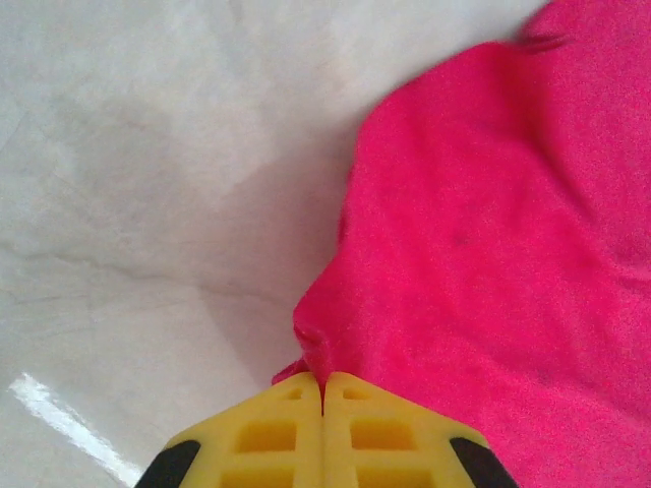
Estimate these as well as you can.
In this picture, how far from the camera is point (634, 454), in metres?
~0.29 m.
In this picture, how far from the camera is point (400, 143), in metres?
~0.18 m.
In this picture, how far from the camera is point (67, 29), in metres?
~0.12 m.
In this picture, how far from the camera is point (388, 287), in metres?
~0.19 m.
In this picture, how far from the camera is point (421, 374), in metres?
~0.20 m.
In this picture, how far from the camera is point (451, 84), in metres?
~0.18 m.
